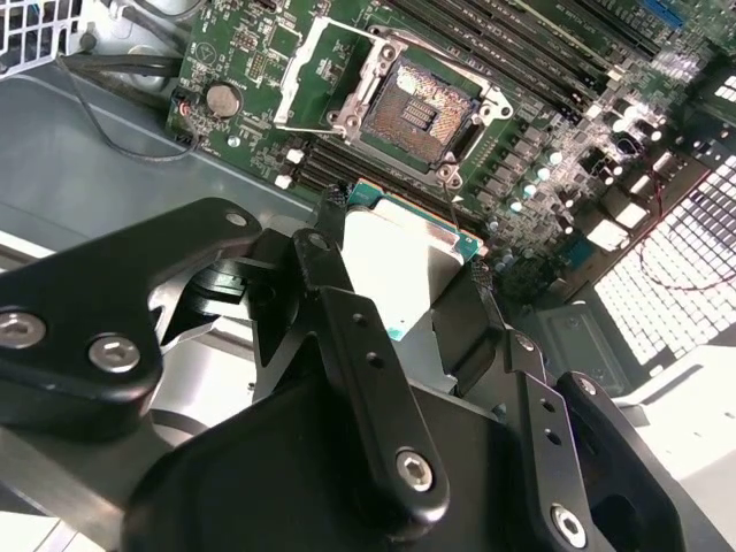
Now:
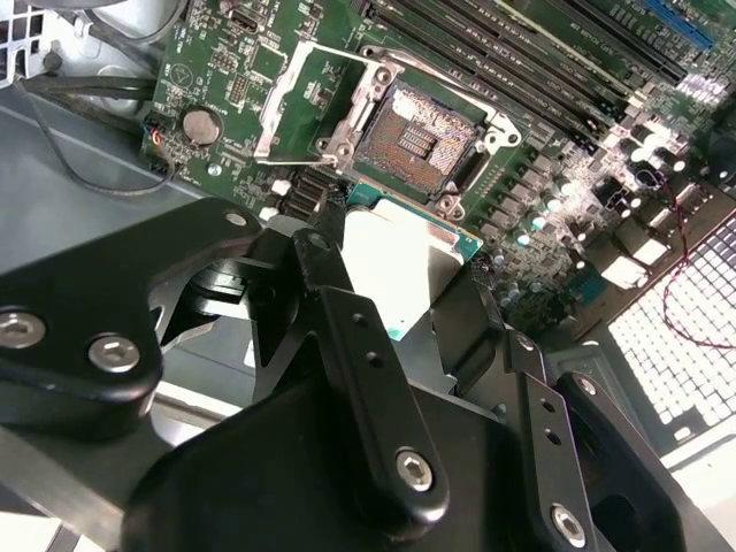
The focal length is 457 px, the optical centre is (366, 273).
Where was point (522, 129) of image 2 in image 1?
[514, 102]
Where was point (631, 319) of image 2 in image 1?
[615, 277]
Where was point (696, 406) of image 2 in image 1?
[668, 346]
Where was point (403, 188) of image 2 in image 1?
[405, 158]
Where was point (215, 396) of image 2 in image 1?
[244, 324]
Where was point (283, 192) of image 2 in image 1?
[297, 160]
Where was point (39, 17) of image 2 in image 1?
[79, 0]
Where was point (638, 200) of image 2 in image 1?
[620, 168]
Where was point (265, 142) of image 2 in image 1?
[283, 110]
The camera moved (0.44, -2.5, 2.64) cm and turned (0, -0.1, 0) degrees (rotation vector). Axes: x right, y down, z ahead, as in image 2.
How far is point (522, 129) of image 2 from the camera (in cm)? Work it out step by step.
Same point in image 1: (514, 102)
Lens distortion: small
Corrected for the turn = (514, 102) rotated by (0, 0.1, 0) degrees = (515, 102)
Disparity in y = 102 − 129 = -27 px
Pixels from centre = 102 − 273 = -171 px
Depth = (focal length × move down − pixels from centre × move ahead) / disparity = (457 × (-2.5) − (-171) × 2.64) / (-27) = (-1142.5 − (-451.44)) / (-27) = -691.06 / (-27) = 25.6 cm
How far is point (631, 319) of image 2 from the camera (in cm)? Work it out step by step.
Same point in image 1: (615, 277)
Lens distortion: small
Corrected for the turn = (615, 277) rotated by (0, 0.1, 0) degrees = (616, 277)
Disparity in y = 277 − 319 = -42 px
Pixels from centre = 277 − 273 = 4 px
Depth = (focal length × move down − pixels from centre × move ahead) / disparity = (457 × (-2.5) − 4 × 2.64) / (-42) = (-1142.5 − 10.56) / (-42) = -1153.06 / (-42) = 27.5 cm
